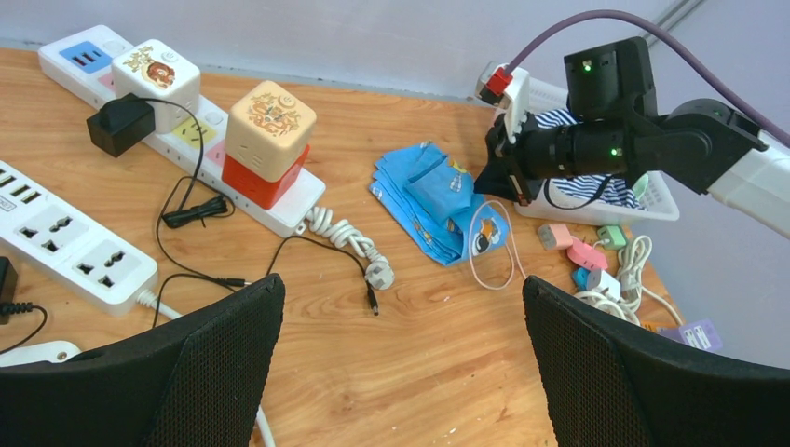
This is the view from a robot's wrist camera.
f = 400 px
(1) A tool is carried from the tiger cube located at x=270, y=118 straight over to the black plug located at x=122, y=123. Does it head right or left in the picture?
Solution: left
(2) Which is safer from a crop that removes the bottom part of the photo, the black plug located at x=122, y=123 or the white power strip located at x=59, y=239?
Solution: the black plug
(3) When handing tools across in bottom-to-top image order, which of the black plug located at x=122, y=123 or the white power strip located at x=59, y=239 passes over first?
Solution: the white power strip
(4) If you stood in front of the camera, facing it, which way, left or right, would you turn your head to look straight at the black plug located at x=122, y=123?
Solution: right
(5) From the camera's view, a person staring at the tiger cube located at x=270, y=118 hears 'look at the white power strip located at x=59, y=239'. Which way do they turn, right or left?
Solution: left
